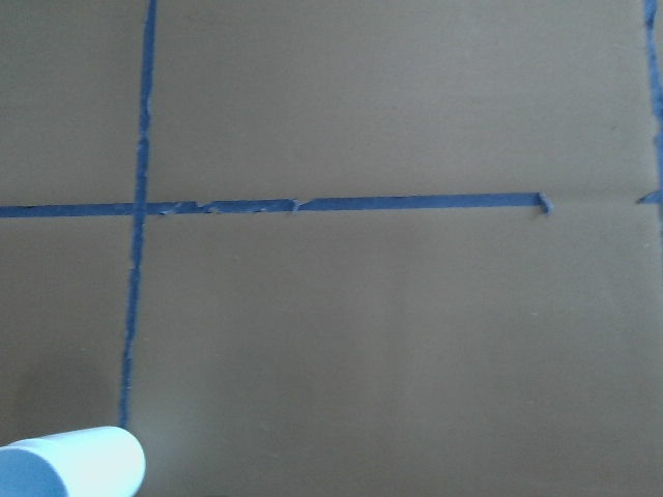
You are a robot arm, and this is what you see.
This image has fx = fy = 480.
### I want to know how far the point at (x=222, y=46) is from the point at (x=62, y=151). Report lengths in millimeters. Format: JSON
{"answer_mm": 158}

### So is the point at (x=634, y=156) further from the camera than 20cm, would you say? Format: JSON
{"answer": true}

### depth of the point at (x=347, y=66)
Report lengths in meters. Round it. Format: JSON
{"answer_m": 0.39}

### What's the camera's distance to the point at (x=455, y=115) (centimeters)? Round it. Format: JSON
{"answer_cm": 37}

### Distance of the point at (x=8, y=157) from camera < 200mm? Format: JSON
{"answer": false}

